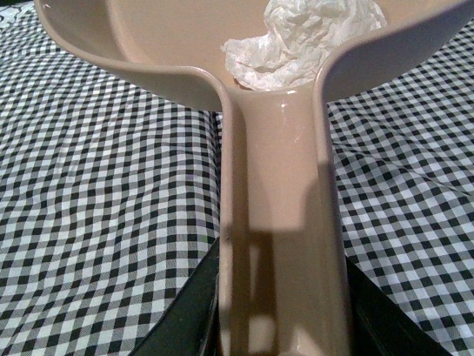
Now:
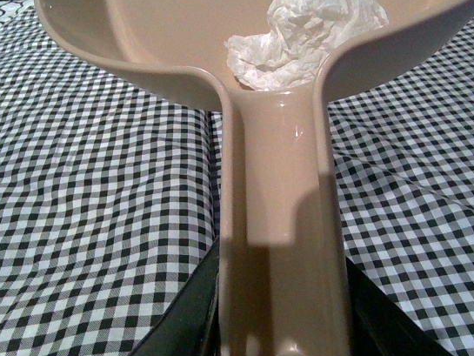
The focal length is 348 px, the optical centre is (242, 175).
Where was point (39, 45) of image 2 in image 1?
[37, 51]
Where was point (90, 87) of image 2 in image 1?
[90, 92]
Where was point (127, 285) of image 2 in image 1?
[135, 304]
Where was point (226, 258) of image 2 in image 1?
moved
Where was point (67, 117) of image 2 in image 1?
[68, 124]
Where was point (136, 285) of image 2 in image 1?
[144, 303]
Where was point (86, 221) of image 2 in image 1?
[91, 234]
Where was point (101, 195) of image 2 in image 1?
[105, 206]
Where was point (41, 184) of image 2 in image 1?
[43, 197]
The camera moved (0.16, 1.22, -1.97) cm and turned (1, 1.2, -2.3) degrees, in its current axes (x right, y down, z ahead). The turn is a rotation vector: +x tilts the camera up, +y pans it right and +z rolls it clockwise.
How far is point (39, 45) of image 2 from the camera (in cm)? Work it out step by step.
Match in image 1: (37, 51)
Lens distortion: small
With the camera's turn undone = (37, 51) rotated by (-1, -1.2, 2.3) degrees = (33, 48)
Shift in x = 33 - 39 = -6 px, too small to triangulate
Depth ≈ 78.1 cm
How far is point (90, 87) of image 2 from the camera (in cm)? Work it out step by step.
Match in image 1: (90, 92)
Lens distortion: small
With the camera's turn undone = (90, 92) rotated by (-1, -1.2, 2.3) degrees = (85, 91)
Shift in x = 85 - 90 = -5 px, too small to triangulate
Depth ≈ 60.2 cm
